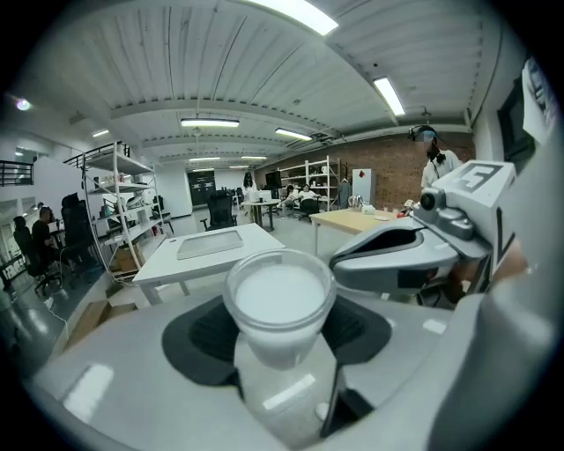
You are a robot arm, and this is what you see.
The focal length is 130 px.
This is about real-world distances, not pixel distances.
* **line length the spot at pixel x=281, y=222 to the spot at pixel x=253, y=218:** 0.69 metres
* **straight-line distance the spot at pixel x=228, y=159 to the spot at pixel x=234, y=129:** 2.09 metres
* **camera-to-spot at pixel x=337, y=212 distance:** 1.16 metres
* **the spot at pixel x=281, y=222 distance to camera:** 3.04 metres
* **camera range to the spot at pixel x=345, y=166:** 2.65 metres
